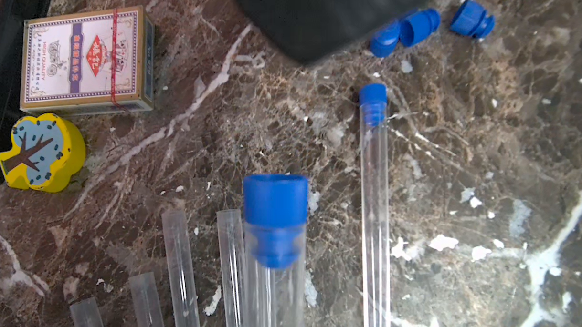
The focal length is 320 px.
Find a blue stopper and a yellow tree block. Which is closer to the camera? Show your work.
Blue stopper: pixel (473, 24), depth ≈ 18.6 cm
Yellow tree block: pixel (44, 157), depth ≈ 21.6 cm
Depths: 18.6 < 21.6
Closer to the camera: blue stopper
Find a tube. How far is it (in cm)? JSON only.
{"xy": [85, 312], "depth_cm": 21.3}
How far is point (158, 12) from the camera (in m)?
0.227
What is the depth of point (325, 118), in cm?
20.4
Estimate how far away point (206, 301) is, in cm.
20.7
